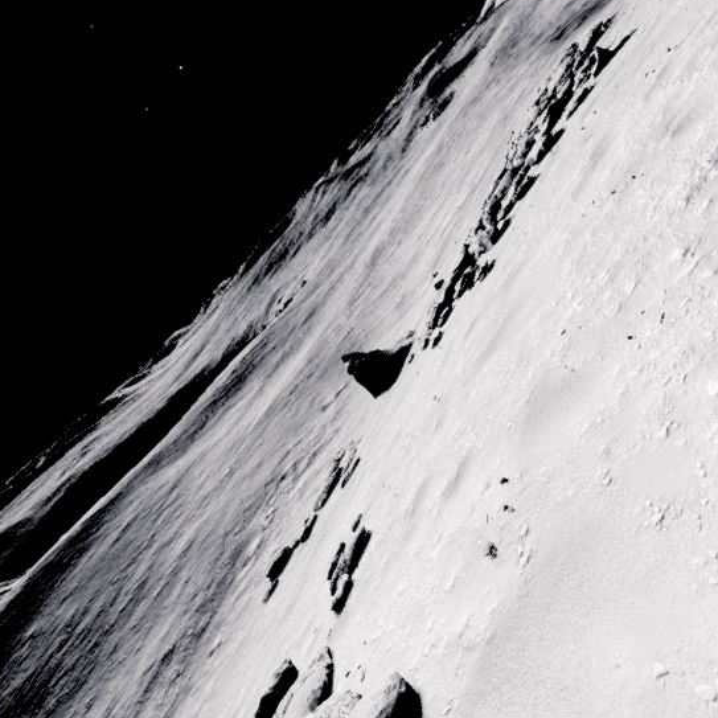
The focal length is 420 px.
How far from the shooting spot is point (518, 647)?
2.09m

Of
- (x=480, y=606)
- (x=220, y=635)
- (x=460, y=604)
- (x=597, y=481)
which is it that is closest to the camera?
(x=597, y=481)

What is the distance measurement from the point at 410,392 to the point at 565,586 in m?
9.05

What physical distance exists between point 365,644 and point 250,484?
23355 mm

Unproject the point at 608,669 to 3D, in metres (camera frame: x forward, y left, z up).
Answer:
(1.58, -0.95, -1.19)

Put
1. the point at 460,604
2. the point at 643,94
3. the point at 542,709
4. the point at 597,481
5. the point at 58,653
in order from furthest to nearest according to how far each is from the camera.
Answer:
1. the point at 58,653
2. the point at 643,94
3. the point at 460,604
4. the point at 597,481
5. the point at 542,709

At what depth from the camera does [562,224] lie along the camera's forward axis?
19.5 ft

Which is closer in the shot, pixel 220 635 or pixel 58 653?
pixel 220 635

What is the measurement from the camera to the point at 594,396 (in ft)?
8.95

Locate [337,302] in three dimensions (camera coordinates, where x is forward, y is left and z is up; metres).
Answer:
(51.47, 2.51, 6.89)

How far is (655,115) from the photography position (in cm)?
481

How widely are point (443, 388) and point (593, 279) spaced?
381 cm

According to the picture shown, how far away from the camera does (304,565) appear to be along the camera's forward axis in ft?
39.5

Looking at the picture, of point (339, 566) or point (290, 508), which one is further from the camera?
point (290, 508)

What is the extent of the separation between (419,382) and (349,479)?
4.49 metres

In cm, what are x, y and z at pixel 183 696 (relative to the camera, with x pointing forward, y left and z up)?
(1612, 663, -1275)

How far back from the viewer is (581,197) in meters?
5.81

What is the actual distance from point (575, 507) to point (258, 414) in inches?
1475

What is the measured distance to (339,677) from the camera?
450 cm

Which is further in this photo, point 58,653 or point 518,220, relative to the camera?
point 58,653

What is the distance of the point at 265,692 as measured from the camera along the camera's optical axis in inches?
249

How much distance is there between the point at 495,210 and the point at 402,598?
12167 millimetres

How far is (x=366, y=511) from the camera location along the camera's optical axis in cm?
822
